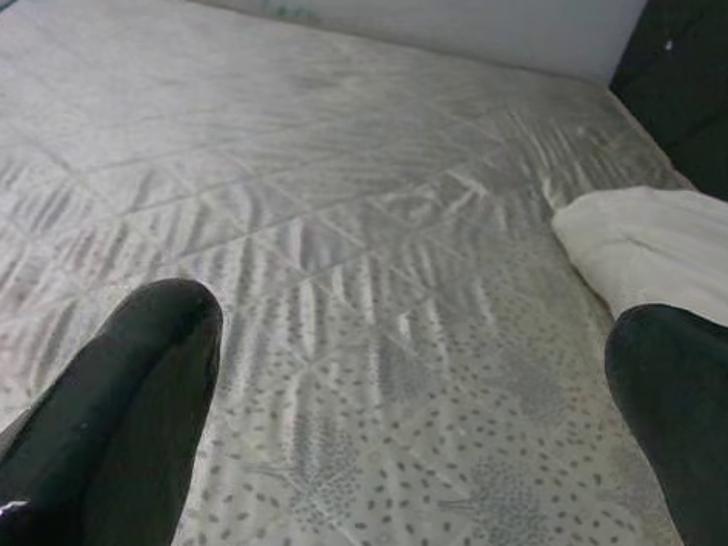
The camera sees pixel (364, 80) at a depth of 47 inches.
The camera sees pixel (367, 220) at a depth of 32 inches.
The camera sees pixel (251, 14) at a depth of 53 inches.
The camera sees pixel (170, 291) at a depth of 4 inches.
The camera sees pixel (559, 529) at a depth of 20 inches.
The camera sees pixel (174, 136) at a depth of 35 inches.
